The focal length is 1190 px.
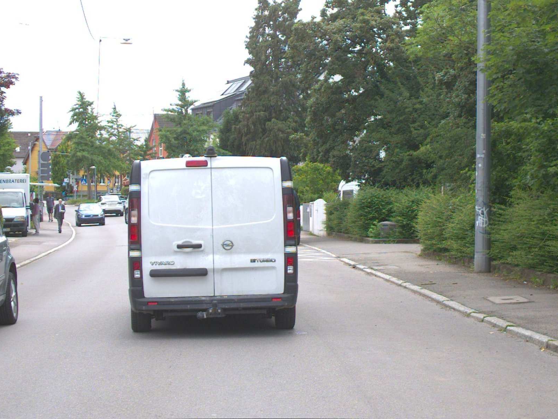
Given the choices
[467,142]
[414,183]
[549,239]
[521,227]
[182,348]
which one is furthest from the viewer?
[414,183]

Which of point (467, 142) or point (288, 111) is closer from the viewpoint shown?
point (467, 142)

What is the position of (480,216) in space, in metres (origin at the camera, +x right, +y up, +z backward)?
(4.29, -0.14, -25.55)

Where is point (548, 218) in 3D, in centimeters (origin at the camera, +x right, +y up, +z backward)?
(440, -14, -1957)

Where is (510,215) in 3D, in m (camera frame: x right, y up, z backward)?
(4.58, -0.13, -23.74)

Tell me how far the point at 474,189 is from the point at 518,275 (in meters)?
5.97

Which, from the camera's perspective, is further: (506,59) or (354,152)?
(354,152)

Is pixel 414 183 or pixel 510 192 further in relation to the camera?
pixel 414 183

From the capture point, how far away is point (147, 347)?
11963 millimetres

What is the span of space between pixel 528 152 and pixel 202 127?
156ft

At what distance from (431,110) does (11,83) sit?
1539cm

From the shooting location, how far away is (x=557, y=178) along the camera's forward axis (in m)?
19.7

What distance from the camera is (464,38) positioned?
24.0 metres

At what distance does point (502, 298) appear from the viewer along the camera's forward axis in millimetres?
17853

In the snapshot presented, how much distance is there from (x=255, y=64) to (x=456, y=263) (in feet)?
162

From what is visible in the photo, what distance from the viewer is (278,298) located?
40.7ft

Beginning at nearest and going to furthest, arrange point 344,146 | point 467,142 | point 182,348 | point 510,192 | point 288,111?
1. point 182,348
2. point 510,192
3. point 467,142
4. point 344,146
5. point 288,111

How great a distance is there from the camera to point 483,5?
93.3 feet

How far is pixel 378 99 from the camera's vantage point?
42.4m

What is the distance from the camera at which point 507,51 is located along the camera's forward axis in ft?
67.1

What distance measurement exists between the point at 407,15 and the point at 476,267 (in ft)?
57.1

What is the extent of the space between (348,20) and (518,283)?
25.3m

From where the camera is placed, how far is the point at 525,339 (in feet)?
43.3
